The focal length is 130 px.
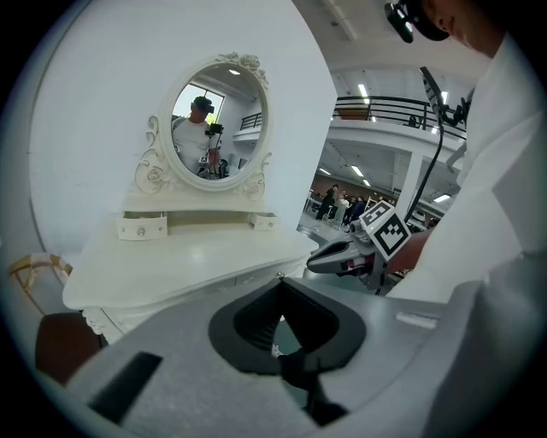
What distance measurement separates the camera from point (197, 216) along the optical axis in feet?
1.96

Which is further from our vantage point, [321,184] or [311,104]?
[321,184]

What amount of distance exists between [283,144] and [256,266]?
0.79 meters

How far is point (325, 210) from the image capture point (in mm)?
4810

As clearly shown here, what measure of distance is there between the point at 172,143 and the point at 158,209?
27.6cm

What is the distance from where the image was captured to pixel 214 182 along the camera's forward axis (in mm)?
591

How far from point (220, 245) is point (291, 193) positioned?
77.9 cm

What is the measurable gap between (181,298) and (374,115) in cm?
421.7

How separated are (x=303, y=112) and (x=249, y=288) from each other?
1.15 m

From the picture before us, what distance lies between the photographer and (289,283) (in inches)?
3.76

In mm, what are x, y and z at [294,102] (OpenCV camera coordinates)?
(130, -810, 712)

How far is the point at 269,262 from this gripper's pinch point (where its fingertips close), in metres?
0.37

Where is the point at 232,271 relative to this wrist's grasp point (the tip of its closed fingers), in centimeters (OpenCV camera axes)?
(-13.8, 10.7, 25.4)

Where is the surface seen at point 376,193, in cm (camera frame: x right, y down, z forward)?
(403.1, -99.7, 435.4)

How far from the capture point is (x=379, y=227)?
17.0 centimetres

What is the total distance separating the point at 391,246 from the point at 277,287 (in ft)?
0.65

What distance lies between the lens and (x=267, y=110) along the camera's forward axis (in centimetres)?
59.0

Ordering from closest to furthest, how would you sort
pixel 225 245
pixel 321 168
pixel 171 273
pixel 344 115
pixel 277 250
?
pixel 171 273 < pixel 225 245 < pixel 277 250 < pixel 344 115 < pixel 321 168

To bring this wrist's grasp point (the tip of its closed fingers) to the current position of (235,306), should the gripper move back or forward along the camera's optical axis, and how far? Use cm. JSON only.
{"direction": "back", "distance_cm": 4.5}

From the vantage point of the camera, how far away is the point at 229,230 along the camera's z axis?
587 mm

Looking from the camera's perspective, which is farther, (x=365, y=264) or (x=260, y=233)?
(x=260, y=233)

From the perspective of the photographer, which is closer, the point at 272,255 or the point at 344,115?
the point at 272,255

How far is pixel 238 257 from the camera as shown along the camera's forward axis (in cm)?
43.5

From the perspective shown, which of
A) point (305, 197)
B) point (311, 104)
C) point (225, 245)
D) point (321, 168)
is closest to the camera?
point (225, 245)

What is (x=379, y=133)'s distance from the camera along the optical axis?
198.4cm

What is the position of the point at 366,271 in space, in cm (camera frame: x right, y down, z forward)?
(17.4, 10.2, 20.8)

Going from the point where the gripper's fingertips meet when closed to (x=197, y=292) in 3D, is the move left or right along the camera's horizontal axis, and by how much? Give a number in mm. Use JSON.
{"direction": "left", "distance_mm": 222}
